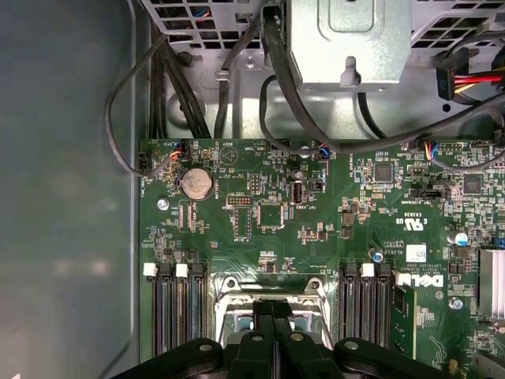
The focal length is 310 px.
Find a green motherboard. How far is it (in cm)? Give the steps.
Position in the image: (260, 215)
Endpoints: (140, 253), (479, 261)
Apparent span = √((479 - 140)² + (261 - 253)²) = 339 px
Real span ≈ 22.6 cm
Distance = focal length × real span / apparent span = 310 × 22.6 / 339 = 20.7 cm
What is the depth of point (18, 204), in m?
0.11
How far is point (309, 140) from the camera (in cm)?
20.7
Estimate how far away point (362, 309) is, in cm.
20.3
